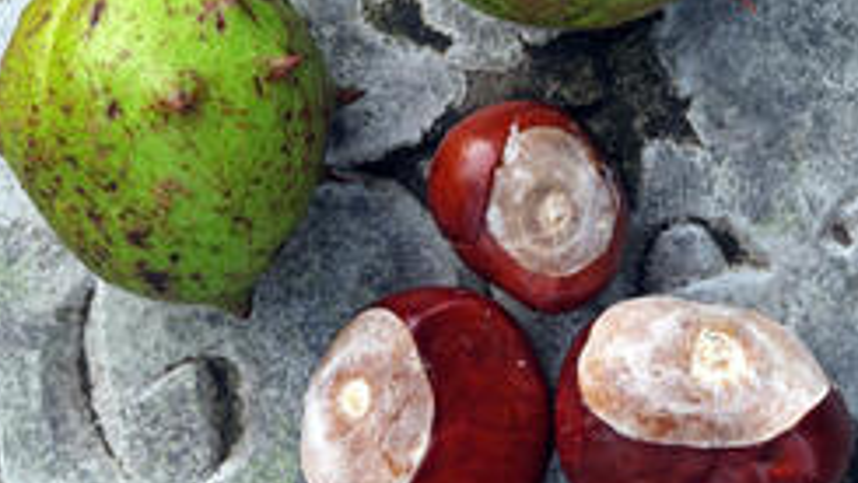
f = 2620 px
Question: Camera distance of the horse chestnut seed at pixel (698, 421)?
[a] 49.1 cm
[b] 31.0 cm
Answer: b

